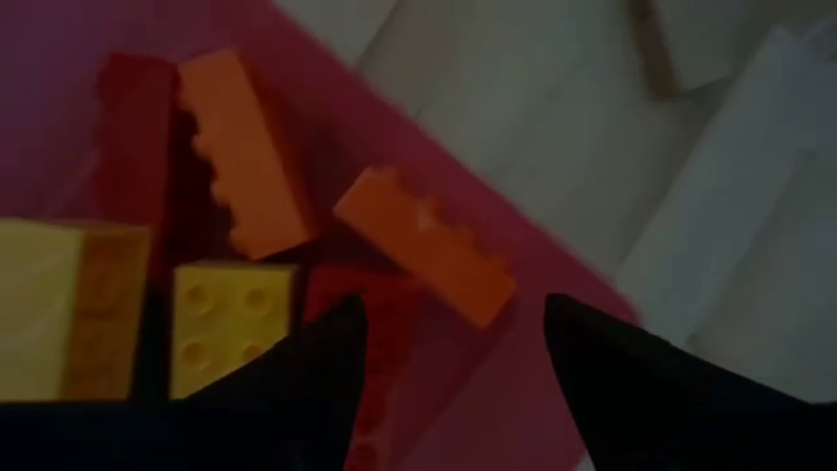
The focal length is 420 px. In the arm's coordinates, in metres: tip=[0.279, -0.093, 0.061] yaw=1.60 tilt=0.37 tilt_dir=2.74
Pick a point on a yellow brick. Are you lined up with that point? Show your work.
Yellow brick: at (230, 296)
Where the gripper would land: (438, 296)
Error right in the picture ≈ -0.062 m
Error up in the picture ≈ 0.003 m
Picture right, in the arm's axes = (cos(yaw), sin(yaw)) = (cos(1.60), sin(1.60)) = (-0.029, 1.000)
Picture up, in the arm's axes = (-sin(yaw), cos(yaw)) = (-1.000, -0.029)
Move = error right * picture right + error up * picture up = -0.062 * (-0.029, 1.000) + 0.003 * (-1.000, -0.029) = (-0.001, -0.062) m
New position = tip + move = (0.279, -0.093) + (-0.001, -0.062) = (0.278, -0.155) m
Length of the move = sqrt((-0.001)^2 + (-0.062)^2) = 0.062 m
Lined up (within 0.02 m)? 0.062 >= 0.02, so no
